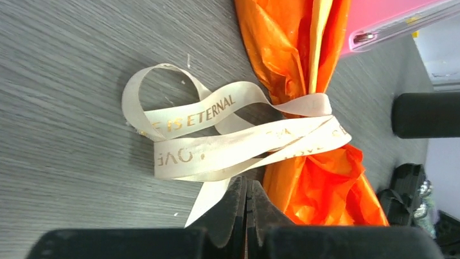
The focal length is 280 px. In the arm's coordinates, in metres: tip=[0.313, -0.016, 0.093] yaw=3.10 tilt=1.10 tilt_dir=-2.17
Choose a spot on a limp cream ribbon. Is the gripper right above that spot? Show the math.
Limp cream ribbon: pixel (205, 159)
Going straight down, the gripper lands at: (196, 176)
Offset right in the picture ~ 0.006 m
Offset up in the picture ~ 0.011 m
Picture right, in the arm's axes = (cos(yaw), sin(yaw)) = (cos(3.10), sin(3.10)) = (-0.999, 0.042)
Picture up, in the arm's axes = (-sin(yaw), cos(yaw)) = (-0.042, -0.999)
Move = offset right * picture right + offset up * picture up = 0.006 * (-0.999, 0.042) + 0.011 * (-0.042, -0.999) = (-0.006, -0.011) m
Goal = tip + move = (0.313, -0.016) + (-0.006, -0.011) = (0.307, -0.027) m
Length of the move = sqrt((-0.006)**2 + (-0.011)**2) = 0.013 m
Lined up (within 0.02 m)? 0.013 < 0.02, so yes
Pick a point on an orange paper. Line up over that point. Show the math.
Orange paper: pixel (317, 186)
Going straight down, the gripper lands at: (196, 176)
Offset right in the picture ~ 0.138 m
Offset up in the picture ~ -0.020 m
Picture right, in the arm's axes = (cos(yaw), sin(yaw)) = (cos(3.10), sin(3.10)) = (-0.999, 0.042)
Picture up, in the arm's axes = (-sin(yaw), cos(yaw)) = (-0.042, -0.999)
Move = offset right * picture right + offset up * picture up = 0.138 * (-0.999, 0.042) + (-0.020) * (-0.042, -0.999) = (-0.137, 0.026) m
Goal = tip + move = (0.313, -0.016) + (-0.137, 0.026) = (0.176, 0.010) m
Length of the move = sqrt((-0.137)**2 + 0.026**2) = 0.139 m
Lined up to begin with (within 0.02 m)? 0.139 >= 0.02, so no
